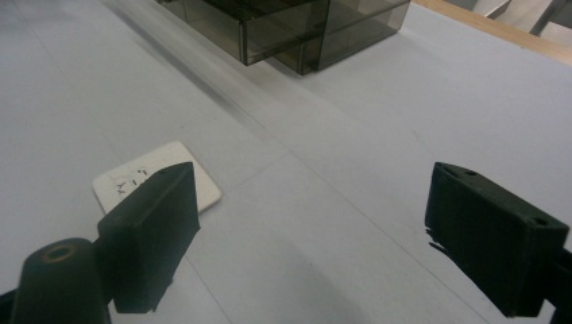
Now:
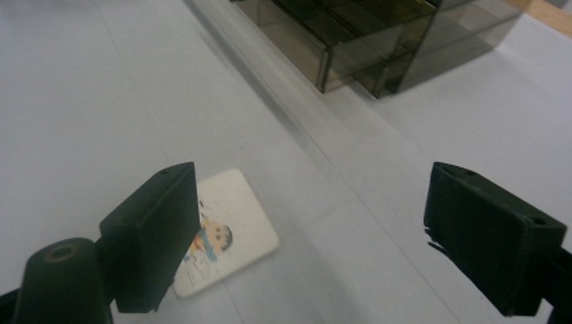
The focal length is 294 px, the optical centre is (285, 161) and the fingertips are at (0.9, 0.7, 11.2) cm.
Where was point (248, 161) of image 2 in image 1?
[189, 135]
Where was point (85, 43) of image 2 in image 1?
[20, 58]
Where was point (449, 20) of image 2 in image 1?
[347, 7]
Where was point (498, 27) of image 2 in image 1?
[393, 12]
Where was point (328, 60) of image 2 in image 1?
[244, 32]
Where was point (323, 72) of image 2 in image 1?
[242, 46]
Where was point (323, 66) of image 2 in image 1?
[241, 40]
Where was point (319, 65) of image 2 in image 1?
[238, 42]
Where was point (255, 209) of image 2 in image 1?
[197, 171]
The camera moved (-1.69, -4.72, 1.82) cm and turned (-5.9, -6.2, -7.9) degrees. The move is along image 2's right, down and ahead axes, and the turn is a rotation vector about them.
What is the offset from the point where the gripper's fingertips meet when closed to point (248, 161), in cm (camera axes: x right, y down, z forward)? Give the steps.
In image 1: (189, 135)
Lens distortion: small
Without the rotation = (189, 135) rotated by (5.9, 6.2, 7.9) degrees = (228, 95)
Parallax in y = 95 − 161 = -66 px
Pixels from centre = 95 − 161 = -66 px
Depth = (focal length × move down − pixels from centre × move ahead) / parallax = (294 × (-4.72) − (-66) × 1.82) / (-66) = (-1387.68 − (-120.12)) / (-66) = -1267.56 / (-66) = 19.2 cm
Right of the camera = (x − centre x) × depth / focal length = (248 − 285) × 19.2 / 294 = -2.4 cm
Down from the camera = (y − centre y) × depth / focal length = (161 − 161) × 19.2 / 294 = 0.0 cm
Offset = (right, down, depth) − fingertips = (-2.4, 0.0, 19.2) − (0.9, 0.7, 11.2) = (-3.3, -0.7, 8.0) cm
Would closing now pinch that exact spot? no
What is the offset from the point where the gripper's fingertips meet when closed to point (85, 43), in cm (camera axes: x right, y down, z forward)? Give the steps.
In image 1: (20, 58)
Lens distortion: small
Without the rotation = (20, 58) rotated by (5.9, 6.2, 7.9) degrees = (80, 0)
Parallax in y = 0 − 43 = -43 px
Pixels from centre = 0 − 161 = -161 px
Depth = (focal length × move down − pixels from centre × move ahead) / parallax = (294 × (-4.72) − (-161) × 1.82) / (-43) = (-1387.68 − (-293.02)) / (-43) = -1094.66 / (-43) = 25.5 cm
Right of the camera ≈ -17.5 cm
Down from the camera ≈ -10.4 cm
Offset = (right, down, depth) − fingertips = (-17.5, -10.4, 25.5) − (0.9, 0.7, 11.2) = (-18.4, -11.1, 14.3) cm
Would closing now pinch that exact spot? no
